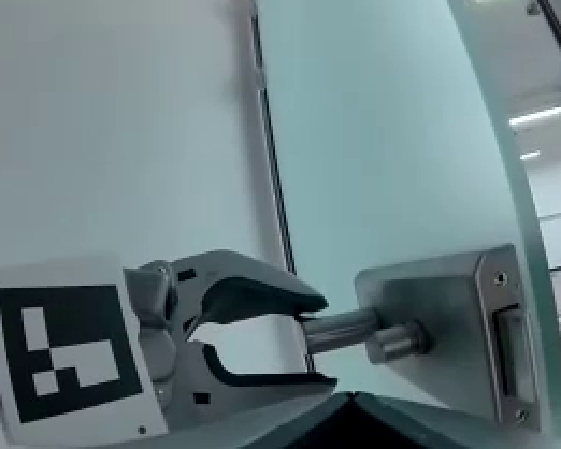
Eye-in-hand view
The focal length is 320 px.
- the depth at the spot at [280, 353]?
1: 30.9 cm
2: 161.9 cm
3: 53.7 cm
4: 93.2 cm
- 4
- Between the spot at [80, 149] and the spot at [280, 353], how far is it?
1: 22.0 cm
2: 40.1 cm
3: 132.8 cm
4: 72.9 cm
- 4
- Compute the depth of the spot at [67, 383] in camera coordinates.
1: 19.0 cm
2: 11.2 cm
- 2
